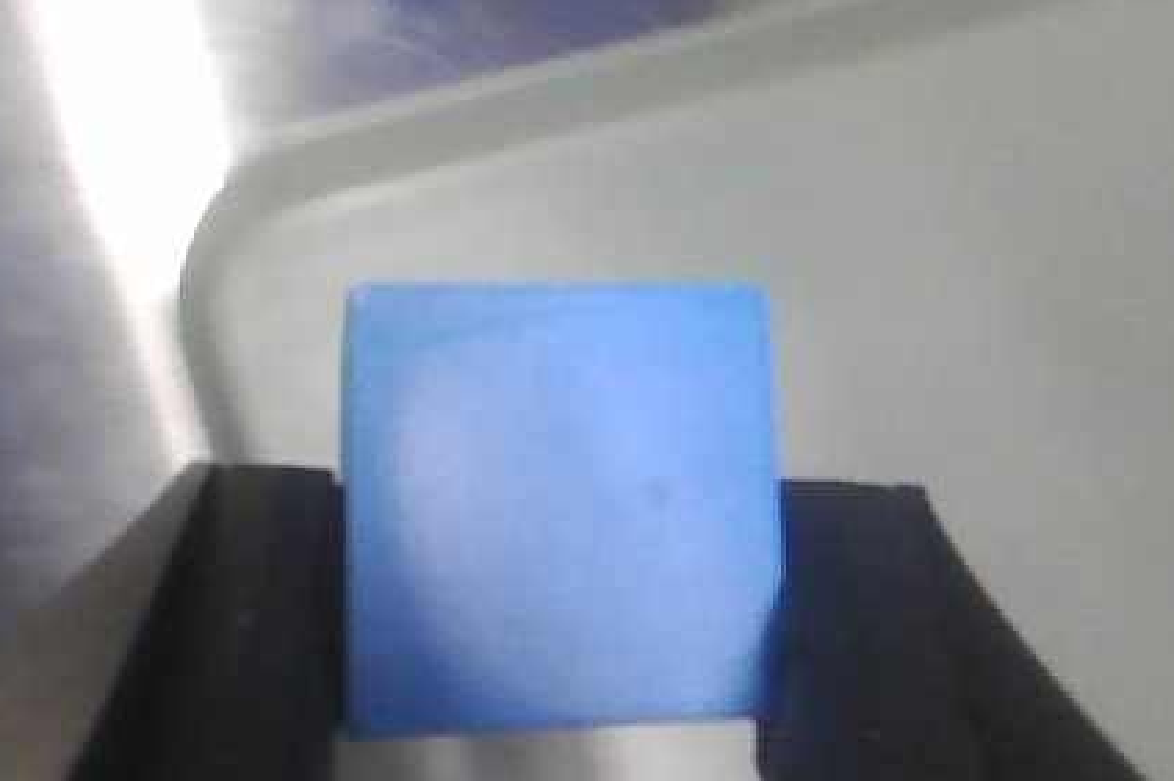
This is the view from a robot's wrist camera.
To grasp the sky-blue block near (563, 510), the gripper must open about 3.2 cm.
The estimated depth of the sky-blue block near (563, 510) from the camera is 10.2 cm.
